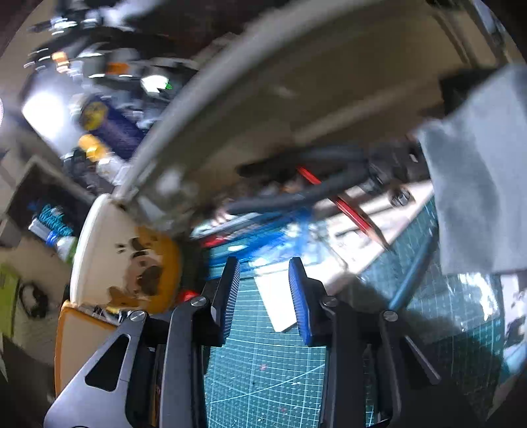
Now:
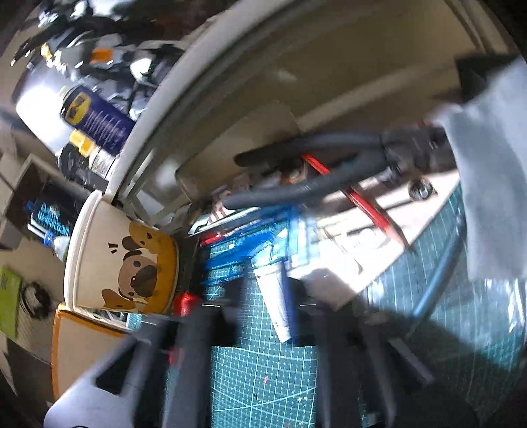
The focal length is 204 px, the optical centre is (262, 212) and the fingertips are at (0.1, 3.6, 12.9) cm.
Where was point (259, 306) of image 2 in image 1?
[256, 300]
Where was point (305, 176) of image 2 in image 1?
[298, 186]
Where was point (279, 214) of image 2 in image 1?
[275, 219]
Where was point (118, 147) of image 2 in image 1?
[129, 154]
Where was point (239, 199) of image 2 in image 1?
[240, 205]
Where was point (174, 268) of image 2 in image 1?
[176, 268]
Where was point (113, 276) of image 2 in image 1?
[120, 274]
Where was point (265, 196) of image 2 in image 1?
[263, 203]
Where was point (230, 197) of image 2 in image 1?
[231, 203]
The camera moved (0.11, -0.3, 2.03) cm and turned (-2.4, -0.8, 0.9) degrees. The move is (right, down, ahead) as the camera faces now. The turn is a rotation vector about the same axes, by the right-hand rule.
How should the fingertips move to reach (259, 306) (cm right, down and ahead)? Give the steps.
Same point in image 1: (256, 300)
Lens distortion: small
With the camera's turn undone = (256, 300) rotated by (2.4, 0.8, -0.9) degrees = (260, 290)
Parallax in y = 290 − 306 = -16 px
Pixels from centre = 290 − 212 = 78 px
Depth = (focal length × move down − pixels from centre × move ahead) ÷ parallax = (204 × (-0.3) − 78 × 2.03) ÷ (-16) = (-61.2 − 158.34) ÷ (-16) = -219.54 ÷ (-16) = 13.7 cm
Right of the camera ≈ -0.2 cm
Down from the camera ≈ 6.8 cm
Offset = (right, down, depth) − fingertips = (-0.2, 6.8, 13.7) − (0.1, 3.6, 12.9) = (-0.3, 3.2, 0.8) cm
Would the fingertips close on that exact spot? no
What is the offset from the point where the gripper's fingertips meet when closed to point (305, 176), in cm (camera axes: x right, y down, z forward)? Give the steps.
Same point in image 1: (298, 186)
Lens distortion: small
With the camera's turn undone = (298, 186) rotated by (2.4, 0.8, -0.9) degrees = (301, 177)
Parallax in x = 301 − 305 = -4 px, too small to triangulate
Depth by eye ≈ 15.6 cm
Right of the camera = (x − centre x) × depth ÷ focal length = (305 − 262) × 15.6 ÷ 204 = 3.3 cm
Down from the camera = (y − centre y) × depth ÷ focal length = (176 − 212) × 15.6 ÷ 204 = -2.8 cm
Offset = (right, down, depth) − fingertips = (3.3, -2.8, 15.6) − (0.1, 3.6, 12.9) = (3.2, -6.4, 2.7) cm
Would the fingertips close on that exact spot? no
